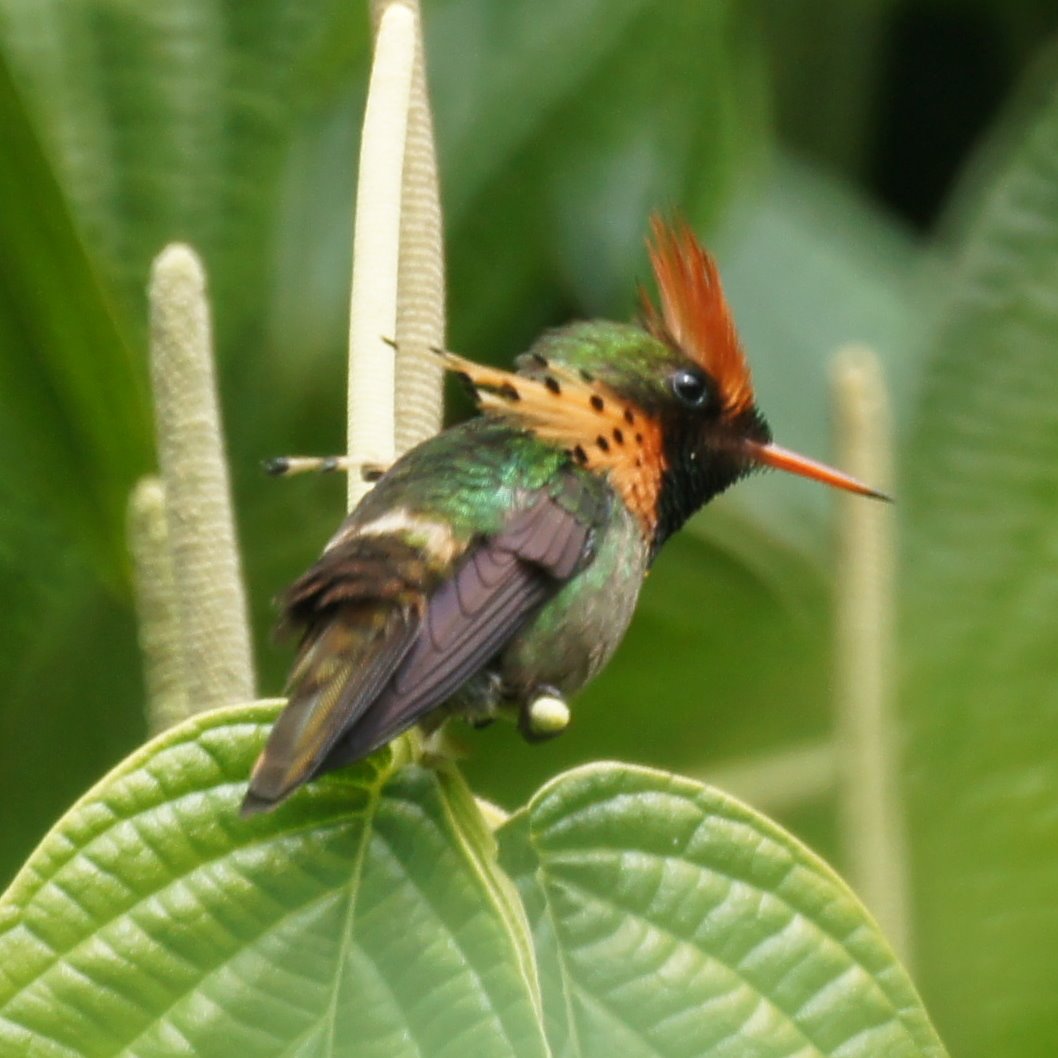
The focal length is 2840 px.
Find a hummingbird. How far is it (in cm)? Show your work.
Pixel: (523, 528)
Opposite edges: (242, 808), (734, 327)
Size in the image = √((734 - 242)² + (808 - 327)²) = 688 px
Physical size ≈ 5.4 cm
Distance = focal length × physical size / size in the image = 2840 × 5.4 / 688 = 22.3 cm
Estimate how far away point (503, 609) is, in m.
0.207
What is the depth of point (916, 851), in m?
0.244
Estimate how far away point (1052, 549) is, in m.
0.248
